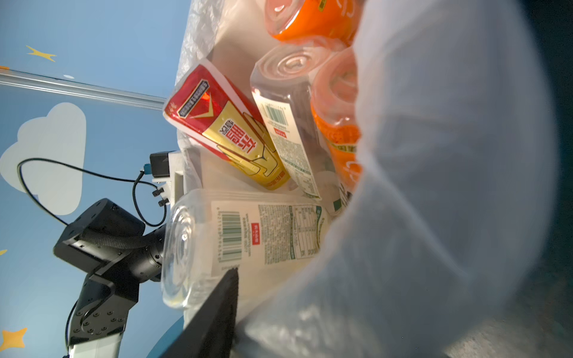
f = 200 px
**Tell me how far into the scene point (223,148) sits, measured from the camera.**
16.3 centimetres

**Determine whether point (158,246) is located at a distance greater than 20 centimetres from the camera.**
yes

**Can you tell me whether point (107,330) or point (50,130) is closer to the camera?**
point (107,330)

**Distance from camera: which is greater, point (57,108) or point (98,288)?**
point (57,108)

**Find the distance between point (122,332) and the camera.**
28.4 centimetres

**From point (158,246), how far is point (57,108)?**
67.4 centimetres

